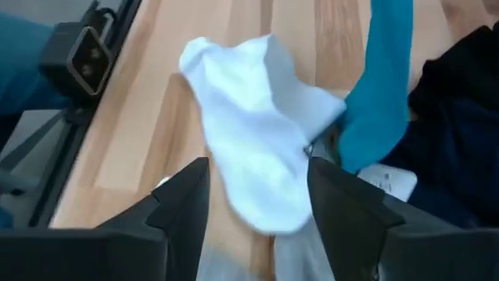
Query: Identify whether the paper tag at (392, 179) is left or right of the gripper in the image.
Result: right
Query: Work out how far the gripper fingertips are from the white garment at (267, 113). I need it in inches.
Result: 3.0 in
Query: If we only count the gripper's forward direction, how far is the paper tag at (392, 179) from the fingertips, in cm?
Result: 5.8 cm
